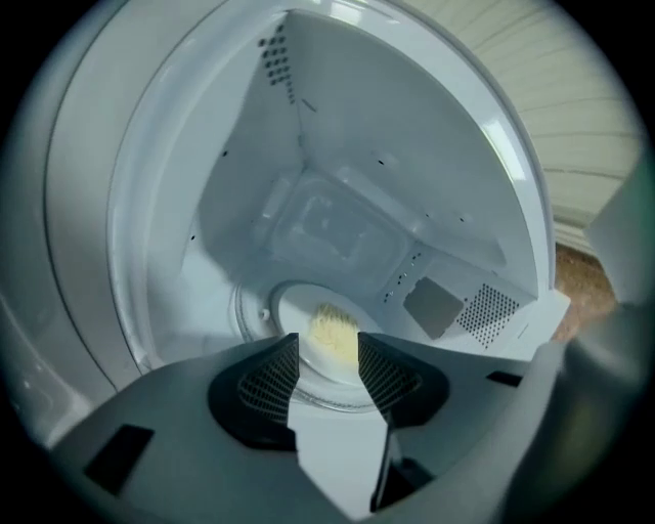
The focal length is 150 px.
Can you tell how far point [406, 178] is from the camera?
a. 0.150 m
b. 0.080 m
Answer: a
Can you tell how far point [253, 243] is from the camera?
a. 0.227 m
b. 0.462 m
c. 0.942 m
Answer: a
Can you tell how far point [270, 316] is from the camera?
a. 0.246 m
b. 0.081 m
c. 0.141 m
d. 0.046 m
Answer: c
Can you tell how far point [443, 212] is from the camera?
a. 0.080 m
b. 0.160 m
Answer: b
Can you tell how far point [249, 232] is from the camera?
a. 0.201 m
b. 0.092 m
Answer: a
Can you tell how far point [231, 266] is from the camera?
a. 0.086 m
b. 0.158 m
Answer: b
